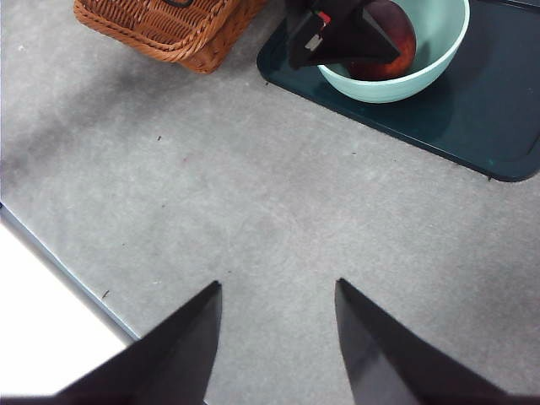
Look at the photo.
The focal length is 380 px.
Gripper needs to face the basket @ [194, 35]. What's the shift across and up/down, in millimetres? 72 millimeters left and 86 millimeters up
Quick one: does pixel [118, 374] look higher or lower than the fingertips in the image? lower
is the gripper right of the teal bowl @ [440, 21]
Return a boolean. false
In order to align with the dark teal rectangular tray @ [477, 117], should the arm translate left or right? right
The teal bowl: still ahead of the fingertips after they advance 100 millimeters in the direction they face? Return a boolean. true
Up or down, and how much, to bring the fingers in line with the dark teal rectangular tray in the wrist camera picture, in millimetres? 25 millimeters up
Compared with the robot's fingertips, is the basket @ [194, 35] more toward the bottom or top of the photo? top
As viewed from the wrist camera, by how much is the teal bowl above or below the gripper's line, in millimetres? 95 millimeters up
